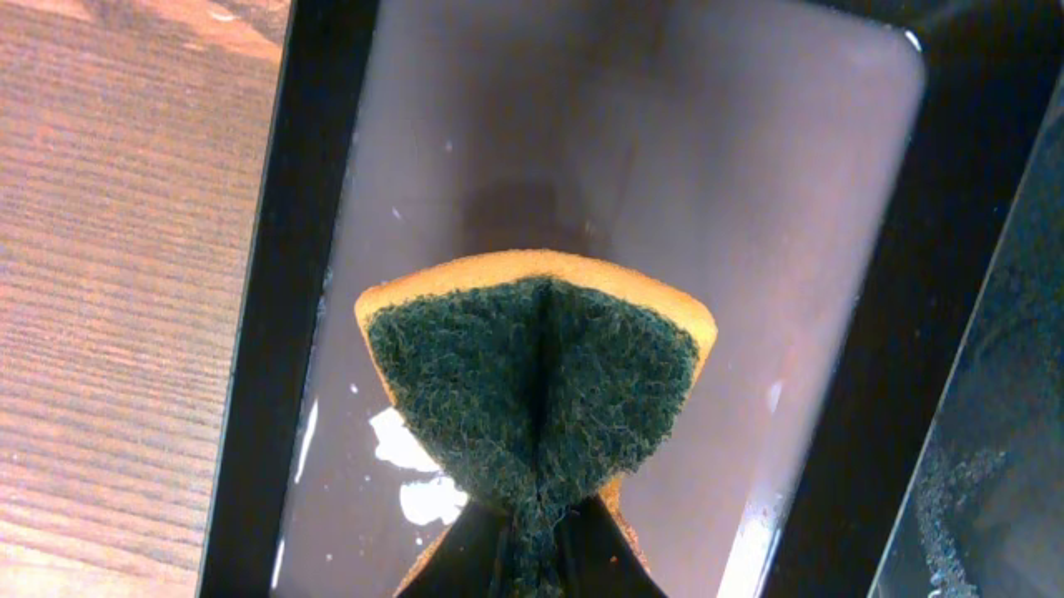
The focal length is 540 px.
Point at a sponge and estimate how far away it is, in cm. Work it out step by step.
Position in the image: (541, 349)
Edges: (437, 459), (687, 296)
Apparent size = sqrt((687 - 437)^2 + (459 - 296)^2) = 298 px
Actual size ≈ 4.8 cm
Distance = focal length * actual size / apparent size = 540 * 4.8 / 298 = 8.7 cm
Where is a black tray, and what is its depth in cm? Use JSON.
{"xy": [991, 42], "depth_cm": 15.0}
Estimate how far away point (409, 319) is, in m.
0.09
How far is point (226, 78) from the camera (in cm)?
16.4
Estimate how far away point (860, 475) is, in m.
0.17
